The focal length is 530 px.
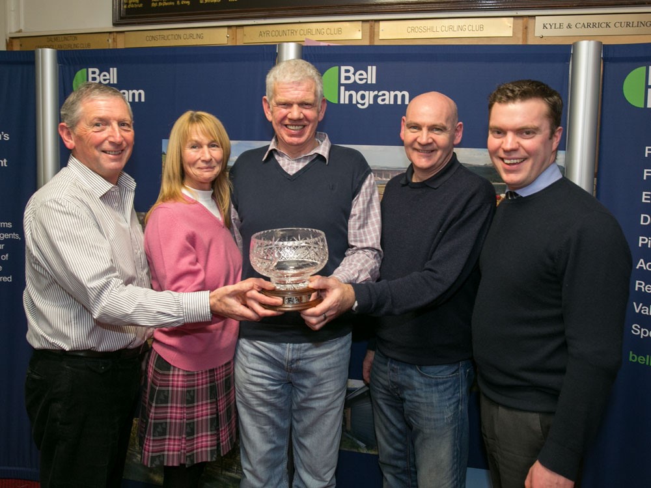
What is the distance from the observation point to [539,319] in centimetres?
158

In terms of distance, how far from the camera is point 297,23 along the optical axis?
3420mm

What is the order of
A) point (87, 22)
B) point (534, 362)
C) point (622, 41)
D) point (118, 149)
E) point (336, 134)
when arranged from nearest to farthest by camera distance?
point (534, 362), point (118, 149), point (336, 134), point (622, 41), point (87, 22)

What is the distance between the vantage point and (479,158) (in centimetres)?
240

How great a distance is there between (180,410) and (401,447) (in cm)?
88

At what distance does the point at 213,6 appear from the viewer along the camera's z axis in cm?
351

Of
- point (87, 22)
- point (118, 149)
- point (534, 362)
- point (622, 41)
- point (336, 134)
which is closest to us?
point (534, 362)

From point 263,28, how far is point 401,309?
239cm

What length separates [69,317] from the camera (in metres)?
1.89

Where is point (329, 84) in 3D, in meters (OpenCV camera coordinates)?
(0.02, -0.74, 2.48)

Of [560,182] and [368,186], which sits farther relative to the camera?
[368,186]

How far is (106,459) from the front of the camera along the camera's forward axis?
1971 mm

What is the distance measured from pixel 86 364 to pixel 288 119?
115cm

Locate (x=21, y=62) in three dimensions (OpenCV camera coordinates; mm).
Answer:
(-1580, -947, 2777)

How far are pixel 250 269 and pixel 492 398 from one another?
0.98 metres

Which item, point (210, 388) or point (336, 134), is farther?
point (336, 134)

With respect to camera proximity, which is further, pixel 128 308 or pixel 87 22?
pixel 87 22

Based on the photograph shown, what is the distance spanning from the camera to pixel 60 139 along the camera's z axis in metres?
2.74

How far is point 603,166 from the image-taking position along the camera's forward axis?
2.29m

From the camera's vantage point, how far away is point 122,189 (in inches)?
82.0

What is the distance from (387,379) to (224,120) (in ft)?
4.73

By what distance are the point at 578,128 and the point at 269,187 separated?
51.8 inches

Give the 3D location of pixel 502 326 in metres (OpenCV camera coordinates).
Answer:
(0.55, 0.26, 1.65)
